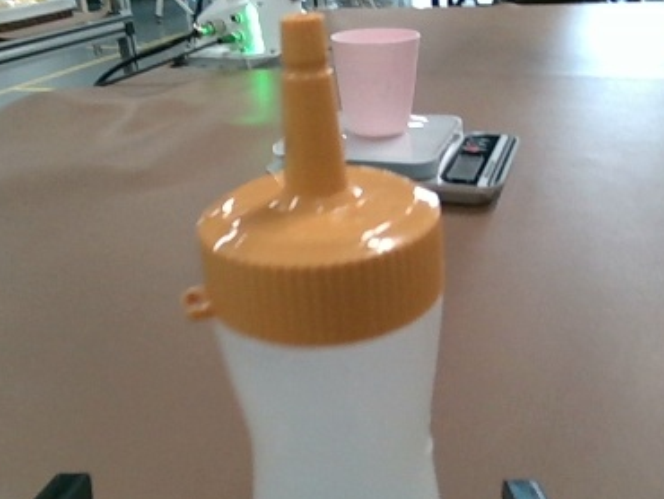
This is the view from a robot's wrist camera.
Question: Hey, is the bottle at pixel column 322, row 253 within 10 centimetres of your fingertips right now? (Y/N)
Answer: Y

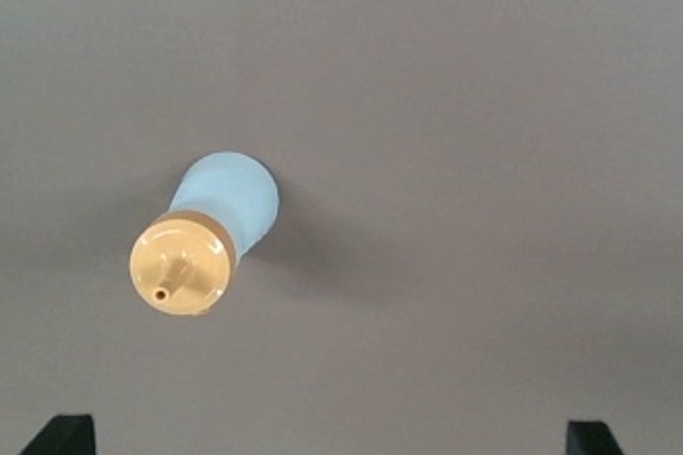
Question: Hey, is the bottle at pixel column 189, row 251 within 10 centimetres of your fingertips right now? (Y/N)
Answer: N

